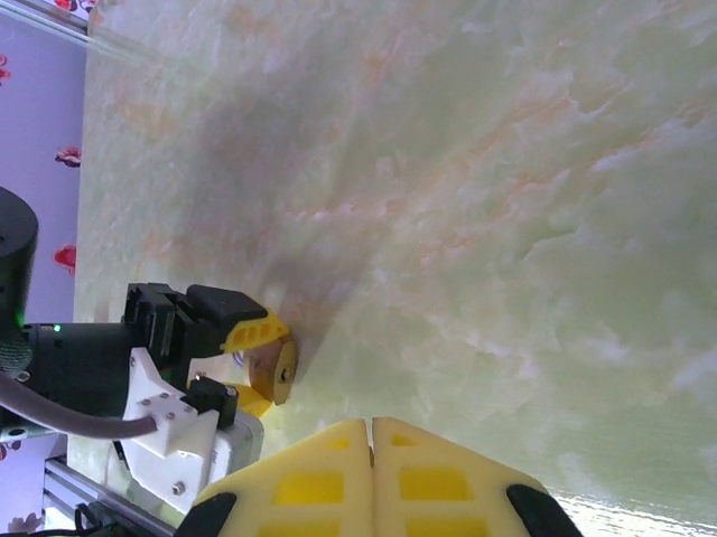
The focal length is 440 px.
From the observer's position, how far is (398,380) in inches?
9.75

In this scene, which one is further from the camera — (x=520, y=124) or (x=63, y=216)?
(x=63, y=216)

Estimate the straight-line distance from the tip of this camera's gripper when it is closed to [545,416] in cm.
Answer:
13.3

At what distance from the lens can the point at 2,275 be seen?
184mm

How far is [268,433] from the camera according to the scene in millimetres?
320

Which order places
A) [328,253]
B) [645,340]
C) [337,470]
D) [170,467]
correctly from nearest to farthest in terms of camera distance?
[337,470] < [645,340] < [170,467] < [328,253]

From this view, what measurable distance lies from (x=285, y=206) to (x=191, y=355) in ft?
0.432

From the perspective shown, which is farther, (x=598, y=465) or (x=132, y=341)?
(x=132, y=341)

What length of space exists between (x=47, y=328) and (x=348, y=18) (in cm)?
26.3

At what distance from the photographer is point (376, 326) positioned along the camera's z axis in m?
0.261

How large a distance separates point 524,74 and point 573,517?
0.667 ft

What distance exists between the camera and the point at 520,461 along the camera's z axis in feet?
0.655

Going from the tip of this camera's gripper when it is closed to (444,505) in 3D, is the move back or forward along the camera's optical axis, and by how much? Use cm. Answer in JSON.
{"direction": "back", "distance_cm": 3.4}

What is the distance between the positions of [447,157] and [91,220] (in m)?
0.570

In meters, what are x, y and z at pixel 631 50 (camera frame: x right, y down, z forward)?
(0.114, -0.092, 0.182)

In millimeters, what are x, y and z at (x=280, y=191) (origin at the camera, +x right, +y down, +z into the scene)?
(-61, -59, 332)

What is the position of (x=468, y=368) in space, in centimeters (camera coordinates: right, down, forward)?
(5.4, 5.0, 22.0)

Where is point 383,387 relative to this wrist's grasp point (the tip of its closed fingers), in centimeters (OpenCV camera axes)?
(1.1, 3.3, 16.2)

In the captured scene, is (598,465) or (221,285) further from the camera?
(221,285)

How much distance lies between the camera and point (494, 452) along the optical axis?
8.20 inches

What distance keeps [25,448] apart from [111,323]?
60.5cm

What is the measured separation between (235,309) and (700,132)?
24.0cm

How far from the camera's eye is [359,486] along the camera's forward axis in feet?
0.212

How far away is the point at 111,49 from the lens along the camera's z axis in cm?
61.4

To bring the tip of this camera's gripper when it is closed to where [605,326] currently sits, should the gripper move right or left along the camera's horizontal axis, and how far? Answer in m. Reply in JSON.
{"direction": "right", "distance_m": 0.100}

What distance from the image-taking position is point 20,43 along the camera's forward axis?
710 mm

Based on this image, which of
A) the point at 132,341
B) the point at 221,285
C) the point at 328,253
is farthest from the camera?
the point at 221,285
